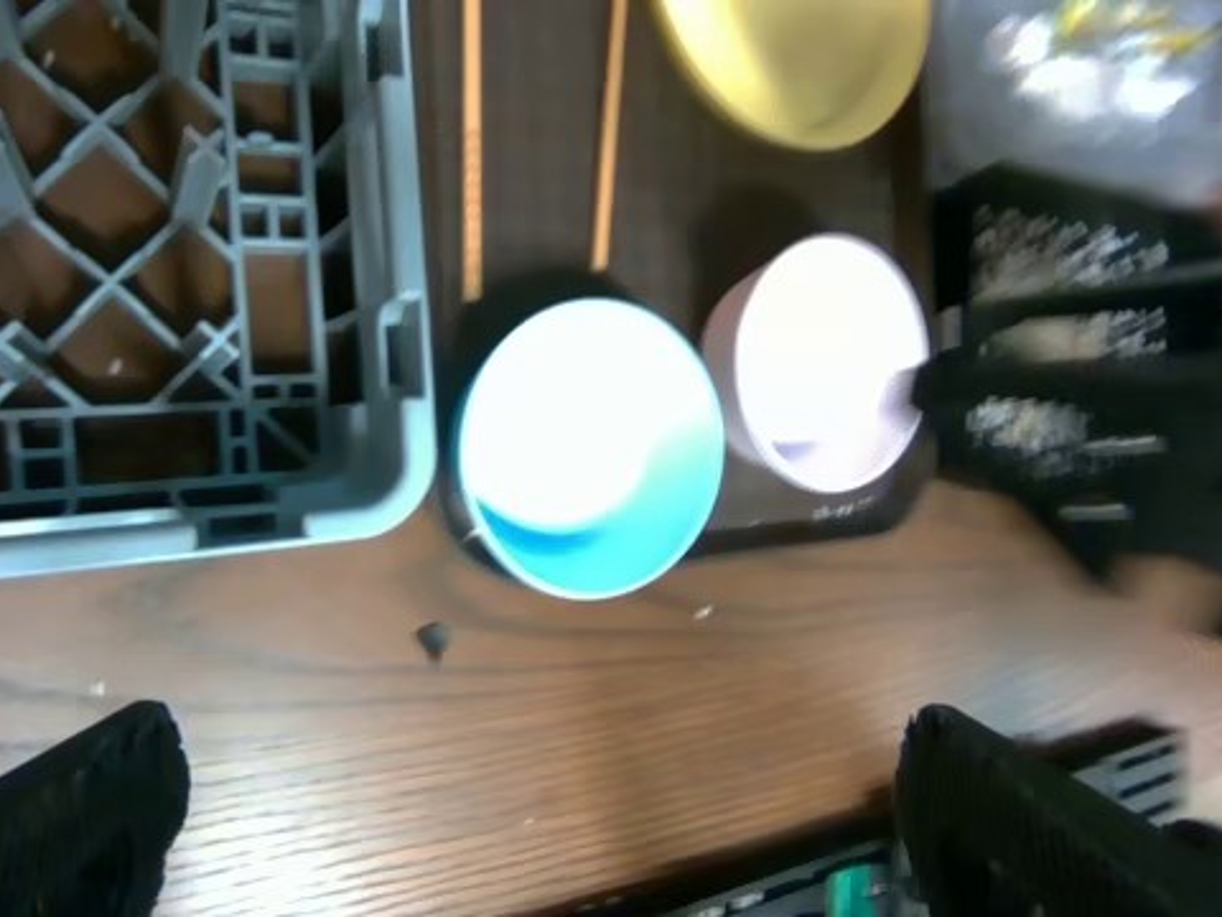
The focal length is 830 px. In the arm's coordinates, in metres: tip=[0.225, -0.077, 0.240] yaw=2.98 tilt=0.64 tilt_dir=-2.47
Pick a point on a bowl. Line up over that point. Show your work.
Bowl: pixel (815, 327)
Going straight down, the gripper lands at: (235, 546)
Gap right in the picture ≈ 0.267 m
Gap up in the picture ≈ 0.101 m
Picture right, in the arm's axes = (cos(yaw), sin(yaw)) = (cos(2.98), sin(2.98)) = (-0.987, 0.161)
Picture up, in the arm's axes = (-sin(yaw), cos(yaw)) = (-0.161, -0.987)
Move = gap right · picture right + gap up · picture up = 0.267 · (-0.987, 0.161) + 0.101 · (-0.161, -0.987) = (-0.280, -0.057) m
Goal = tip + move = (0.225, -0.077) + (-0.280, -0.057) = (-0.055, -0.134) m
Length of the move = √((-0.280)² + (-0.057)²) = 0.286 m
Already lined up (within 0.02 m)? 0.286 ≥ 0.02, so no
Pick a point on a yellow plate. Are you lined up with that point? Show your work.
Yellow plate: pixel (805, 64)
Going straight down, the gripper lands at: (235, 546)
Gap right in the picture ≈ 0.277 m
Gap up in the picture ≈ 0.242 m
Picture right, in the arm's axes = (cos(yaw), sin(yaw)) = (cos(2.98), sin(2.98)) = (-0.987, 0.161)
Picture up, in the arm's axes = (-sin(yaw), cos(yaw)) = (-0.161, -0.987)
Move = gap right · picture right + gap up · picture up = 0.277 · (-0.987, 0.161) + 0.242 · (-0.161, -0.987) = (-0.312, -0.194) m
Goal = tip + move = (0.225, -0.077) + (-0.312, -0.194) = (-0.087, -0.271) m
Length of the move = √((-0.312)² + (-0.194)²) = 0.367 m
Lined up (within 0.02 m)? 0.367 ≥ 0.02, so no
